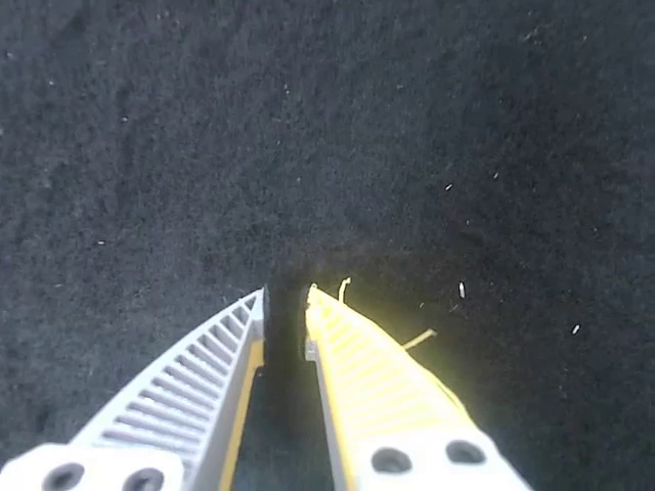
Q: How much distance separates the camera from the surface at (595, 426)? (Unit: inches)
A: approx. 5.4 in
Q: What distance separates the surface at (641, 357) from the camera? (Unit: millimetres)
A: approx. 140 mm
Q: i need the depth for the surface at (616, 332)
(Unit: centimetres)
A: approx. 14.0 cm
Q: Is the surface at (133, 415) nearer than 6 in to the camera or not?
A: yep
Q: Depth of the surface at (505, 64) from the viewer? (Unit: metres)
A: approx. 0.145 m
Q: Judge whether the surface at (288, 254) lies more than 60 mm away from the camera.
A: yep
